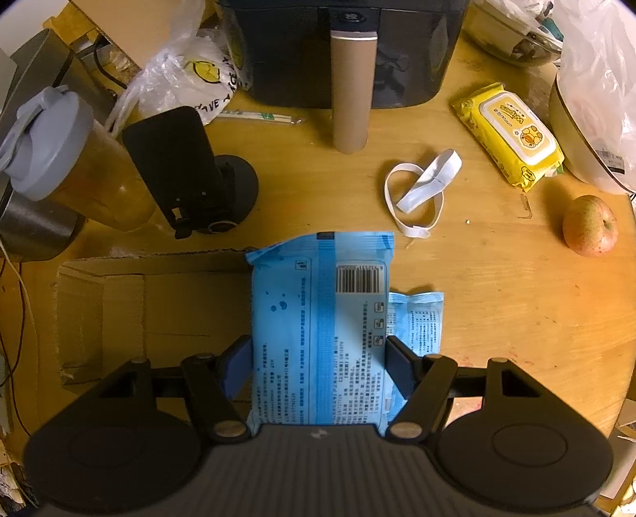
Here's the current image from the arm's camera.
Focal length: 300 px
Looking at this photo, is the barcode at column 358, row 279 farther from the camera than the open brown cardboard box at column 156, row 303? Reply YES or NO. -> NO
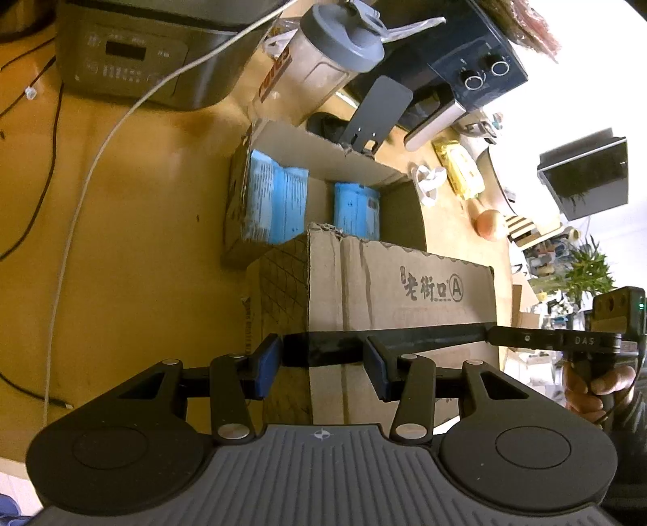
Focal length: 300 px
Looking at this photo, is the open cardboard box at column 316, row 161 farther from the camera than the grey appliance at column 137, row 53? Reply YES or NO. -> YES
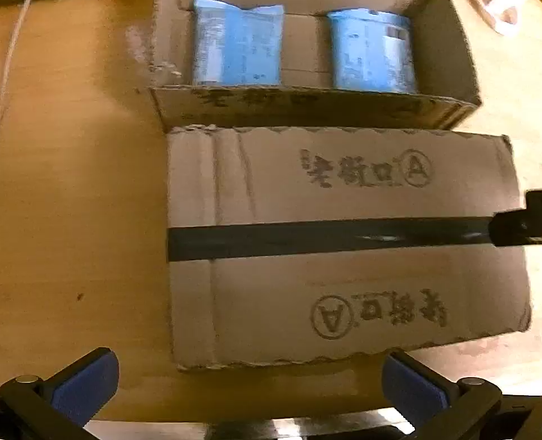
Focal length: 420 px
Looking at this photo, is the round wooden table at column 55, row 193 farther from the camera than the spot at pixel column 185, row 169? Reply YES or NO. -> YES
